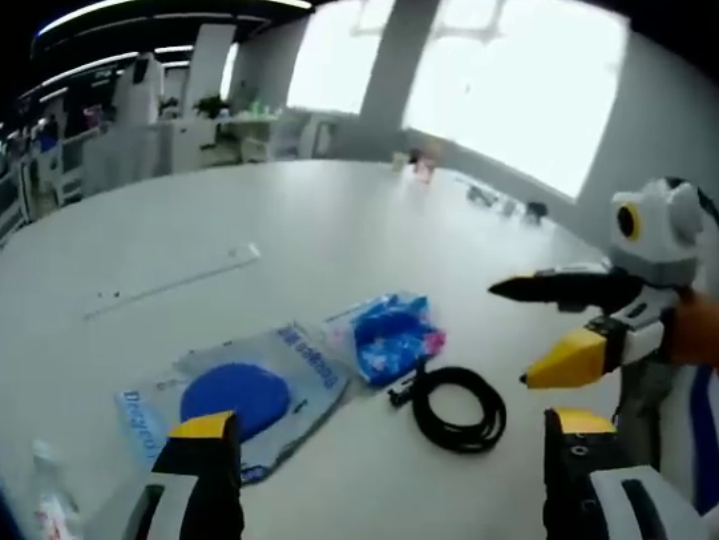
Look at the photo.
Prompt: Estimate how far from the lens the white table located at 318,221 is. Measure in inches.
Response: 22.7 in

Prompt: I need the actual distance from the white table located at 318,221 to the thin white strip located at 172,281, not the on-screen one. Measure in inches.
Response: 12.6 in

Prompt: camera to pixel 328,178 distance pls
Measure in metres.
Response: 0.869 m

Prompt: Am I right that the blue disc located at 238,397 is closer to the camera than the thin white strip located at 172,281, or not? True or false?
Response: true

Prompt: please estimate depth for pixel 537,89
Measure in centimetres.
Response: 152.2 cm

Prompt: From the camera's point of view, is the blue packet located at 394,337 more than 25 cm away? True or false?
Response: true

